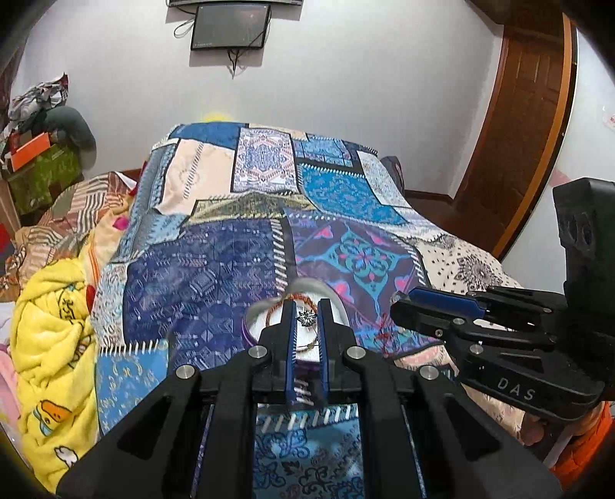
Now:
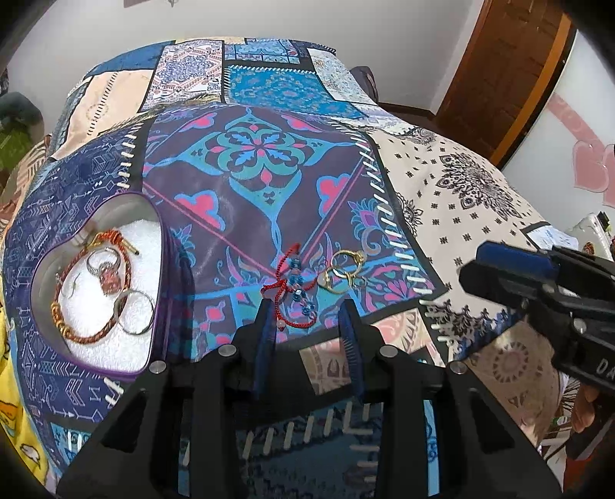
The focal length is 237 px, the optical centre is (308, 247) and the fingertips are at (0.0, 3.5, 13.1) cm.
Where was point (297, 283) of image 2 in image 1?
[390, 331]
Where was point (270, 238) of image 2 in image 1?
[374, 309]
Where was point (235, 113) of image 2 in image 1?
[340, 227]
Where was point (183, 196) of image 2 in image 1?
[330, 282]
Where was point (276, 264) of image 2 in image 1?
[378, 322]
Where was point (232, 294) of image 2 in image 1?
[361, 334]
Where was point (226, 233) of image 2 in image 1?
[355, 305]
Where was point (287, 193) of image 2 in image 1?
[381, 286]
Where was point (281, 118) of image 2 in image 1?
[367, 234]
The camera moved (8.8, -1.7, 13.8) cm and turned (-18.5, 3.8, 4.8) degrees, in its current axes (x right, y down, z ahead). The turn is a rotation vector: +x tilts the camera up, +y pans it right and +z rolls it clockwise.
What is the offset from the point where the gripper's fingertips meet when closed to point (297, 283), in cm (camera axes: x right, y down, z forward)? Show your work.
Match in image 1: (390, 331)
Lens distortion: too large to triangulate
Estimated depth ≈ 13.8 cm
Right of the camera = (x − centre x) × depth / focal length = (297 − 308) × 13.8 / 237 = -0.6 cm
Down from the camera = (y − centre y) × depth / focal length = (283 − 247) × 13.8 / 237 = 2.1 cm
From the fingertips = (right, down, depth) − fingertips = (-0.6, 2.1, 13.8) − (0.0, 3.5, 13.1) = (-0.6, -1.4, 0.7) cm
Between the fingers? maybe
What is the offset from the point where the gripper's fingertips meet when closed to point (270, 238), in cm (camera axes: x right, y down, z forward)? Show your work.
Match in image 1: (374, 309)
Lens distortion: too large to triangulate
Estimated depth ≈ 14.5 cm
Right of the camera = (x − centre x) × depth / focal length = (270 − 308) × 14.5 / 237 = -2.3 cm
Down from the camera = (y − centre y) × depth / focal length = (238 − 247) × 14.5 / 237 = -0.6 cm
From the fingertips = (right, down, depth) − fingertips = (-2.3, -0.6, 14.5) − (0.0, 3.5, 13.1) = (-2.3, -4.1, 1.4) cm
Between the fingers? no
